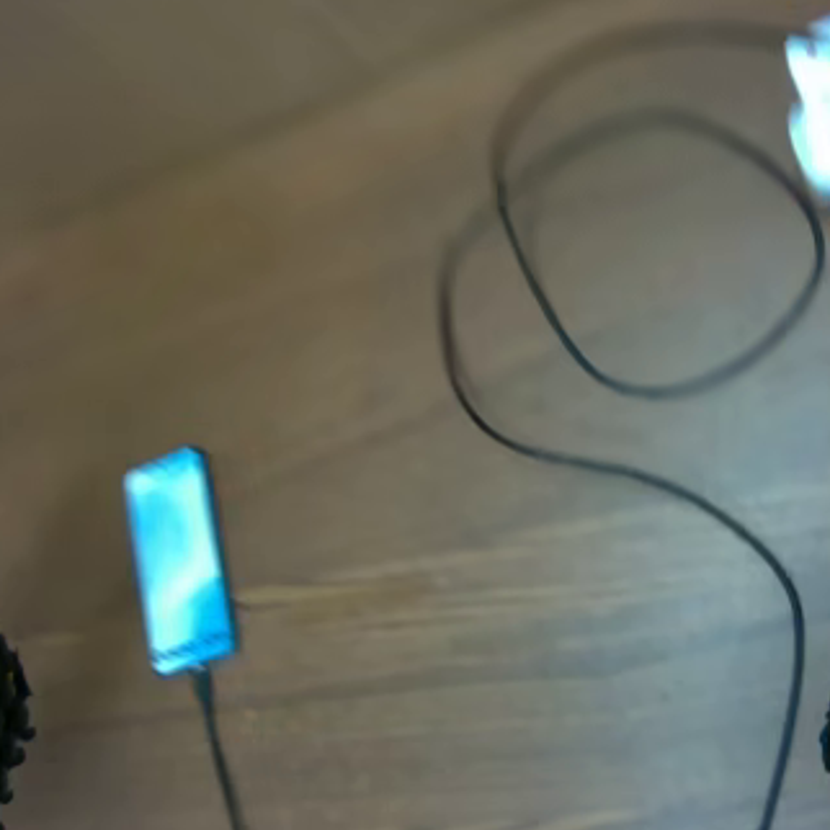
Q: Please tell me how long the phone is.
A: 162 mm
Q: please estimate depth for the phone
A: 654 mm
